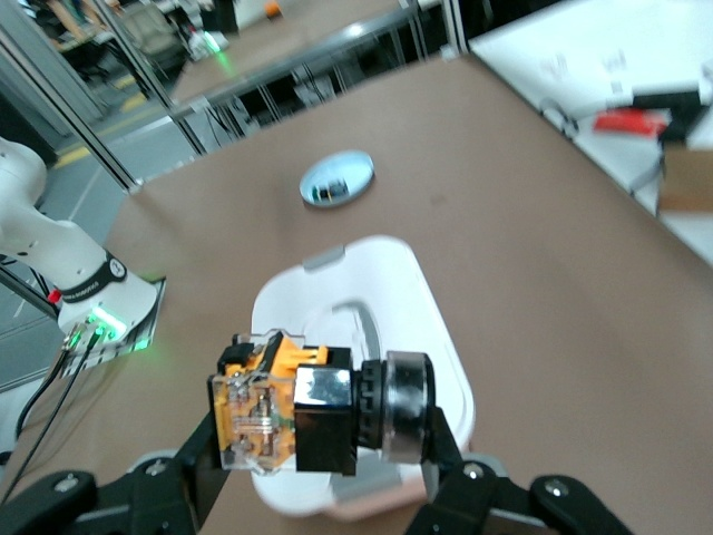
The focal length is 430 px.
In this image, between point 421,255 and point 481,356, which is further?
point 421,255

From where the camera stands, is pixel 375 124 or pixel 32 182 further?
pixel 375 124

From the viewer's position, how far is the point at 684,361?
516 millimetres

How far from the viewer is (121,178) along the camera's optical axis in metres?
1.436

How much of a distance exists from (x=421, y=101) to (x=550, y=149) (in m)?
0.441

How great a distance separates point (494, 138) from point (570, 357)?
1.851ft

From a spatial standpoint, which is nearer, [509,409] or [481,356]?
[509,409]

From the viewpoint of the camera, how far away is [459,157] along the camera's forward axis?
0.950m

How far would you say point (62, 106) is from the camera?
1.245 meters

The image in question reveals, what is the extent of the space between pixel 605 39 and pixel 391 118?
57.2 centimetres

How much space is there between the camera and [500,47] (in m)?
1.247

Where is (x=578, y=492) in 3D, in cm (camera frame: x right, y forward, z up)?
(5.2, 10.1, -5.3)

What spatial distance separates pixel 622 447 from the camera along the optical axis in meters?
0.476

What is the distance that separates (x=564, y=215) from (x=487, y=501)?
0.726 metres

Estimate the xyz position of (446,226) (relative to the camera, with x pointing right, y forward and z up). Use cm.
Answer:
(16.4, 81.3, 8.0)

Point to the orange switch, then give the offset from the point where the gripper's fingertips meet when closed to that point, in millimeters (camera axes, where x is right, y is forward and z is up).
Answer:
(318,407), offset (-1, -40, 20)

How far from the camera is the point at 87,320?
0.861 metres

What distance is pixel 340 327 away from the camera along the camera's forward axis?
523 mm
